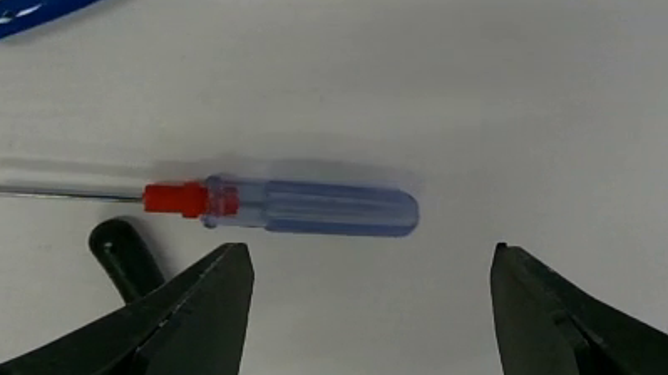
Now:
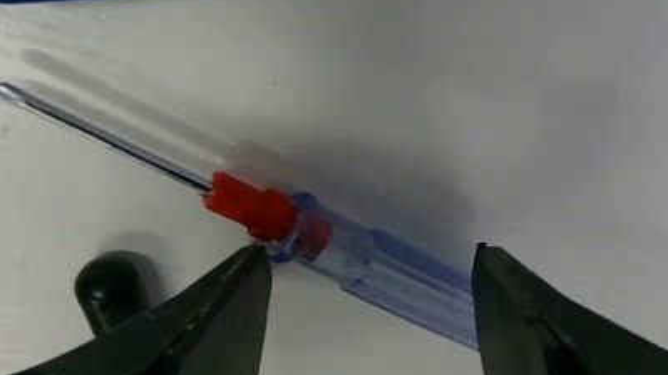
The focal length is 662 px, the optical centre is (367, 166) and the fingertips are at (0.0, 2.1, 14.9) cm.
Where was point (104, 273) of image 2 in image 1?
[107, 230]
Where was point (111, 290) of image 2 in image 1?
[114, 240]
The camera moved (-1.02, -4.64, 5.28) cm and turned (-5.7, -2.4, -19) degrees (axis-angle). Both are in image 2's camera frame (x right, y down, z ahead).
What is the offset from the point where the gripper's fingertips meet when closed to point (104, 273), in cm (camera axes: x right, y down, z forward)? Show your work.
Match in image 1: (107, 230)
Lens distortion: small
Without the rotation = (107, 230) rotated by (5.7, 2.4, 19) degrees = (142, 82)
Parallax in y = 82 - 273 = -191 px
Pixels from centre = 82 - 166 = -84 px
Depth = (focal length × move down - pixels from centre × move ahead) / parallax = (662 × (-4.64) - (-84) × 5.28) / (-191) = (-3071.68 - (-443.52)) / (-191) = -2628.16 / (-191) = 13.8 cm
Right of the camera = (x - centre x) × depth / focal length = (104 - 367) × 13.8 / 662 = -5.5 cm
Down from the camera = (y - centre y) × depth / focal length = (273 - 166) × 13.8 / 662 = 2.2 cm
Offset = (right, down, depth) - fingertips = (-5.5, 2.2, 13.8) - (0.0, 2.1, 14.9) = (-5.5, 0.1, -1.1) cm
Between the fingers? no
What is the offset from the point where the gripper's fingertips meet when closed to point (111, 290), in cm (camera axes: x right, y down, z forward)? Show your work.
Match in image 1: (114, 240)
Lens distortion: small
Without the rotation = (114, 240) rotated by (5.7, 2.4, 19) degrees = (145, 94)
Parallax in y = 94 - 290 = -196 px
Pixels from centre = 94 - 166 = -72 px
Depth = (focal length × move down - pixels from centre × move ahead) / parallax = (662 × (-4.64) - (-72) × 5.28) / (-196) = (-3071.68 - (-380.16)) / (-196) = -2691.52 / (-196) = 13.7 cm
Right of the camera = (x - centre x) × depth / focal length = (111 - 367) × 13.7 / 662 = -5.3 cm
Down from the camera = (y - centre y) × depth / focal length = (290 - 166) × 13.7 / 662 = 2.6 cm
Offset = (right, down, depth) - fingertips = (-5.3, 2.6, 13.7) - (0.0, 2.1, 14.9) = (-5.3, 0.5, -1.2) cm
Between the fingers? no
